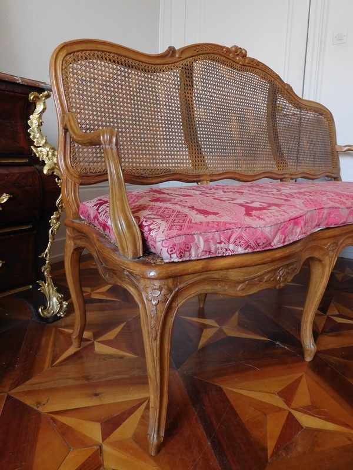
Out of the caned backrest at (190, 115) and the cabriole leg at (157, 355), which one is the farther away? the caned backrest
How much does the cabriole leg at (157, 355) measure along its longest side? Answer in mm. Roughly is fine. about 381 mm
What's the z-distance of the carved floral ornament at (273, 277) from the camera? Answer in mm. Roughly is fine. about 1111 mm
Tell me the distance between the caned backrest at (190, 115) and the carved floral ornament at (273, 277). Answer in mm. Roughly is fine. about 837 mm
